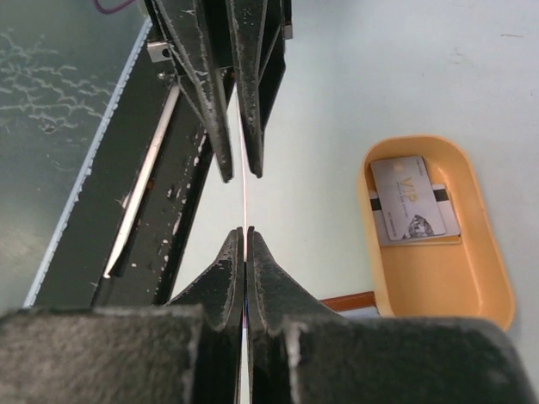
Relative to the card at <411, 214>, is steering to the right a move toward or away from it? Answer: Toward.
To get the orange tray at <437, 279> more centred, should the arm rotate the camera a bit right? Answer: Yes.
